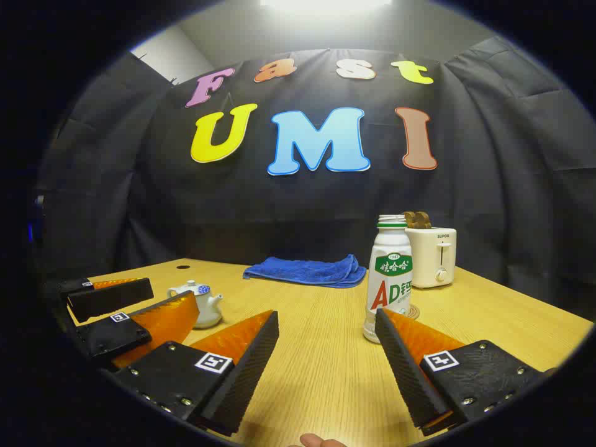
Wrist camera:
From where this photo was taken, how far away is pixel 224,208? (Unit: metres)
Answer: 0.708 m
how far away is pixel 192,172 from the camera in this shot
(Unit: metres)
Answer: 0.716 m
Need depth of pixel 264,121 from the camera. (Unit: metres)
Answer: 0.675 m
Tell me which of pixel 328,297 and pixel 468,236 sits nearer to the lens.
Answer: pixel 328,297
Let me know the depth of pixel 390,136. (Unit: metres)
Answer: 0.601 m
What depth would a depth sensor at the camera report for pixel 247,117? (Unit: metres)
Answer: 0.689 m
